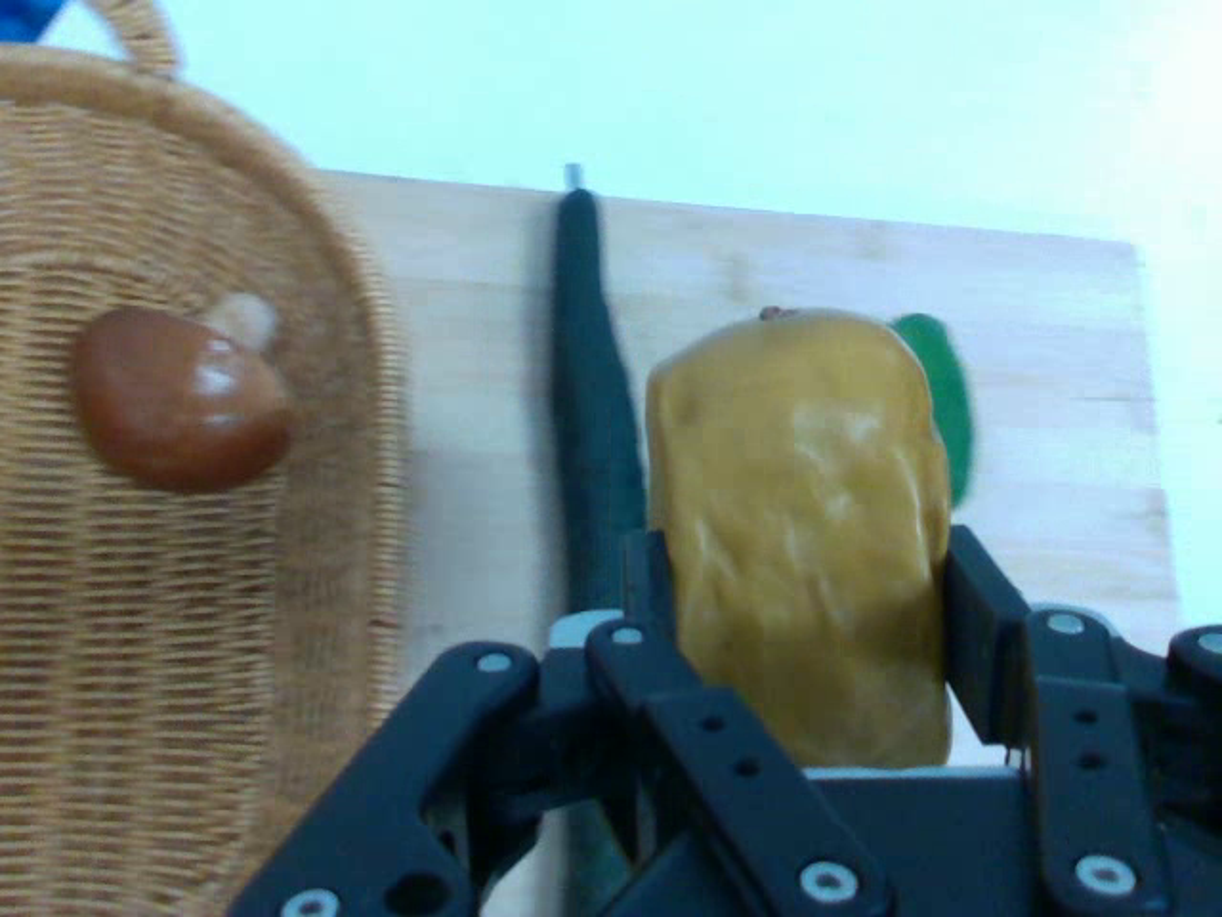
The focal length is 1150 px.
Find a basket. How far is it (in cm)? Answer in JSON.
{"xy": [193, 726], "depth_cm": 40.6}
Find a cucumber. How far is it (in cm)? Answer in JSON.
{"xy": [596, 449], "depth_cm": 43.9}
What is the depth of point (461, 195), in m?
0.491
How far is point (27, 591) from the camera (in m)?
0.411
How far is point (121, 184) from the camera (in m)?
0.437
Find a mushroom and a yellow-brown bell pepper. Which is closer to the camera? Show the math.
Mushroom: pixel (182, 400), depth: about 37.9 cm
Yellow-brown bell pepper: pixel (802, 518), depth: about 17.5 cm
Depths: 17.5 < 37.9
Answer: yellow-brown bell pepper
